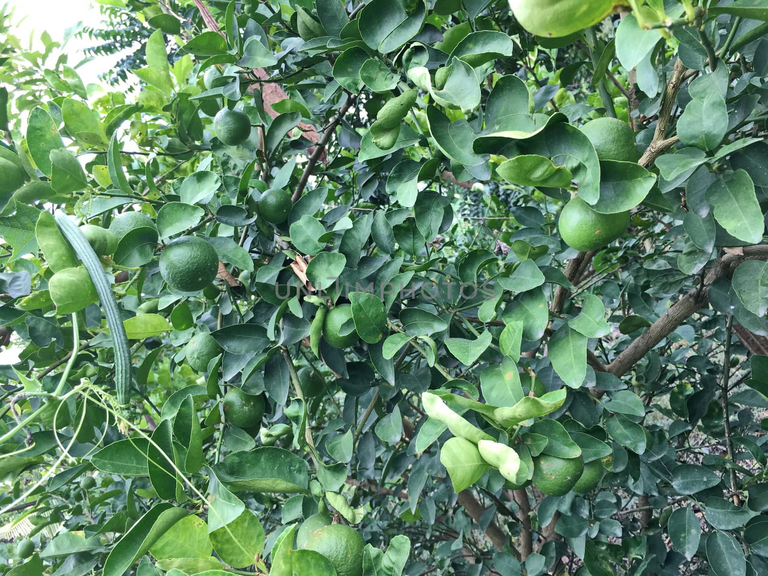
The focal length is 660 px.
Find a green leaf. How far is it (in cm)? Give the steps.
Pixel: (264, 471)
Opposite edges: (213, 468), (307, 472)
Size in pixels = √((307 − 213)² + (472 − 468)²) = 94 px
Actual size ≈ 7.3 cm
Distance from the camera = focal length × actual size ÷ size in pixels = 660 × 7.3 ÷ 94 = 51.3 cm
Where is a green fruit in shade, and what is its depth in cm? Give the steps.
Pixel: (590, 226)
Opposite edges: (558, 223), (626, 229)
Size in pixels = √((626 − 558)² + (229 − 223)²) = 68 px
Actual size ≈ 4.8 cm
Distance from the camera = focal length × actual size ÷ size in pixels = 660 × 4.8 ÷ 68 = 46.6 cm
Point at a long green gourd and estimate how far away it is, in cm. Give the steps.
Pixel: (106, 304)
Opposite edges: (60, 212), (129, 399)
Size in pixels = √((129 − 60)² + (399 − 212)²) = 199 px
Actual size ≈ 14.7 cm
Distance from the camera = focal length × actual size ÷ size in pixels = 660 × 14.7 ÷ 199 = 48.8 cm
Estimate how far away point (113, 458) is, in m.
0.480
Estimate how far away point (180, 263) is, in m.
0.558
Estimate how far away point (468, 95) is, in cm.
45.0
